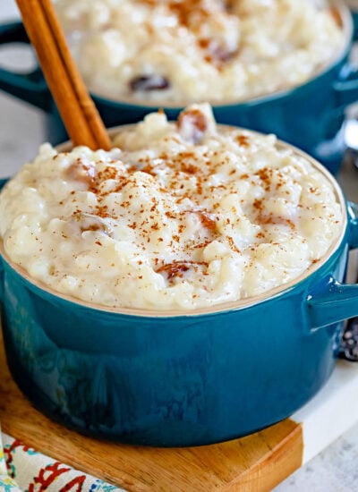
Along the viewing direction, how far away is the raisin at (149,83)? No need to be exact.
Approx. 51 cm.
